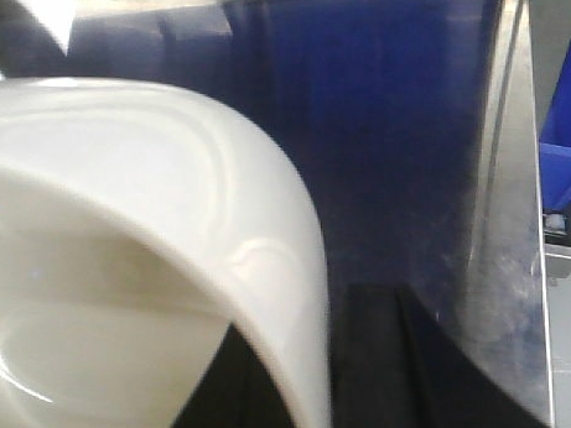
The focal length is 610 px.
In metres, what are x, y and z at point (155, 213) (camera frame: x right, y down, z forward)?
(-0.019, 0.000, 0.091)

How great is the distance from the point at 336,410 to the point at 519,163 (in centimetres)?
34.5

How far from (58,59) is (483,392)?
0.48 meters

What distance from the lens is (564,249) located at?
1.01 meters

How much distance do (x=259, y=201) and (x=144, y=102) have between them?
0.03m

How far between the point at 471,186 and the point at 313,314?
30.6 centimetres

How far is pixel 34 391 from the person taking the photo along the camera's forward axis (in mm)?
174

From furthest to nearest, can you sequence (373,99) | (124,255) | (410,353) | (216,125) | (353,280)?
1. (373,99)
2. (353,280)
3. (124,255)
4. (216,125)
5. (410,353)

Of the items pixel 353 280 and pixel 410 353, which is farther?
pixel 353 280

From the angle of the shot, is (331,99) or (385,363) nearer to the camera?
(385,363)

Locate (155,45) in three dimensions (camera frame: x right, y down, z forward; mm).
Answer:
(-103, -134, 486)

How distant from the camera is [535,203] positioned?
37.3 cm

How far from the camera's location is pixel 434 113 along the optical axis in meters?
0.42

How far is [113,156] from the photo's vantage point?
9.8 cm

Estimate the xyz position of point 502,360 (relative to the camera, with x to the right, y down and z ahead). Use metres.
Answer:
(0.108, 0.073, 0.307)

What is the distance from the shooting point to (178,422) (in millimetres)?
80

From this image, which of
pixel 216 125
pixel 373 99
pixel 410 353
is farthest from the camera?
pixel 373 99

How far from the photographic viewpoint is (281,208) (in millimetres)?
113

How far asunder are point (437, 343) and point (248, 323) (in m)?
0.03

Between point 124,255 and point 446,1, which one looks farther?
point 446,1

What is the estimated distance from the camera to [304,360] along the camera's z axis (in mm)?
88

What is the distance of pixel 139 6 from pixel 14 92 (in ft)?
1.38

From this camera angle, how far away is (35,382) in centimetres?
17.5
